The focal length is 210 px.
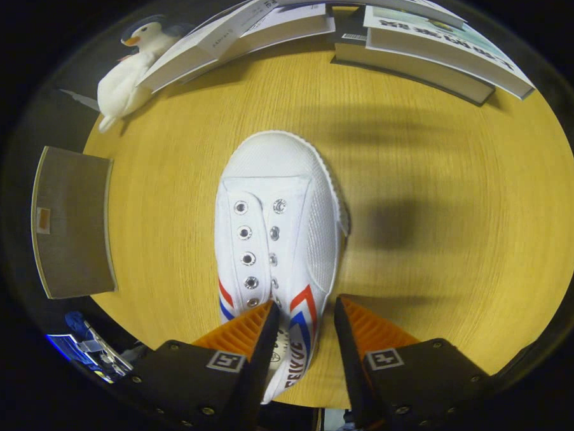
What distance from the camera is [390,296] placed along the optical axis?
14.4cm

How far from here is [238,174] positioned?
145 millimetres

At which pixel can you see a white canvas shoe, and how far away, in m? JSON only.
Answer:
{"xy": [278, 218], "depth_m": 0.134}

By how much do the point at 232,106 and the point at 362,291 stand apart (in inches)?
9.79

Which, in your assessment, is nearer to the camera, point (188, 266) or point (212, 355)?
point (212, 355)

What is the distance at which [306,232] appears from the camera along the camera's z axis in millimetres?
128

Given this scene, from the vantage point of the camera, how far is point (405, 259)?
0.470 ft

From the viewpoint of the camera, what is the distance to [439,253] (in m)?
0.135

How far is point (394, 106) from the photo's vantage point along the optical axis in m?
0.150

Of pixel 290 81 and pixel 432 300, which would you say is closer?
pixel 432 300

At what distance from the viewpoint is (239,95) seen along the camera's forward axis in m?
0.197

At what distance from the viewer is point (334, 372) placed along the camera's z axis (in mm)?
150

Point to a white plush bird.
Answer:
[132, 70]

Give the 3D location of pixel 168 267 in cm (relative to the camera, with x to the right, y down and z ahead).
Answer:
(-14.1, 6.8, 21.1)

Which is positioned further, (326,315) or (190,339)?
(190,339)

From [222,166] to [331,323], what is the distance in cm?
19.5

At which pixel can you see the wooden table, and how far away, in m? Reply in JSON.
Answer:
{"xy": [466, 249], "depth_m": 0.126}

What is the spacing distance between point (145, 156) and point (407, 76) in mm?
344

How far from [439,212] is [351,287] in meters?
0.102

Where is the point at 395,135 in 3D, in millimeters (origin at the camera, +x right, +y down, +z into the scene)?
(91, -80, 150)
